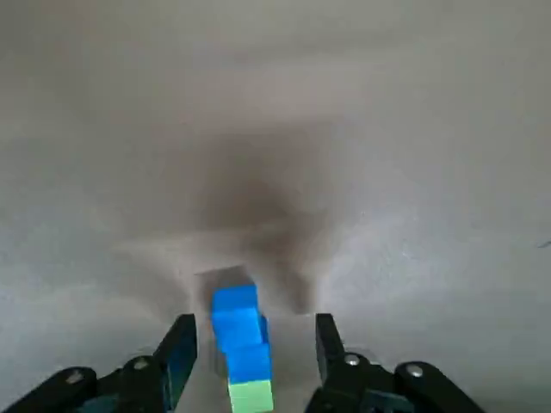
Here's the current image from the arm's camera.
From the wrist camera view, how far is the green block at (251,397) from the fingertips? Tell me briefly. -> The green block at (251,397) sits 3.0 cm from the gripper's fingertips.
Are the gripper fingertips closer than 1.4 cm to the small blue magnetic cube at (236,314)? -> Nope.
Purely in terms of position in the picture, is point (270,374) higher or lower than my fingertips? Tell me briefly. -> In the picture, point (270,374) appears lower than the fingertips.
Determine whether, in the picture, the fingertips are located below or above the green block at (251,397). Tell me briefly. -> In the picture, the fingertips are above the green block at (251,397).
